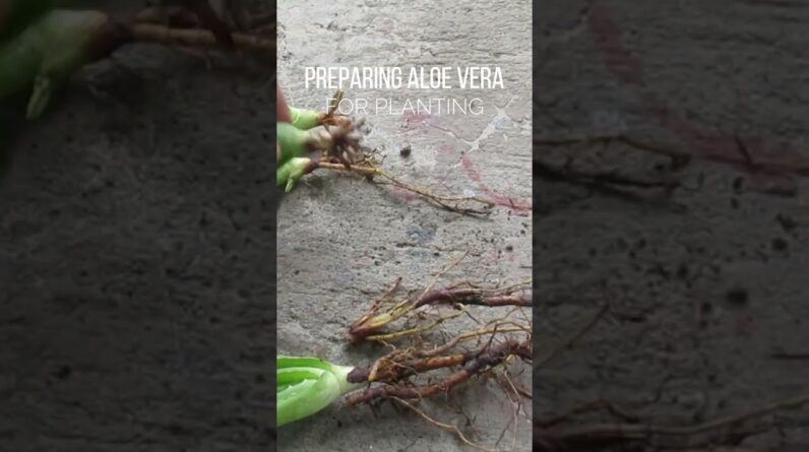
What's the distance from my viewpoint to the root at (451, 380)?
78.7 cm
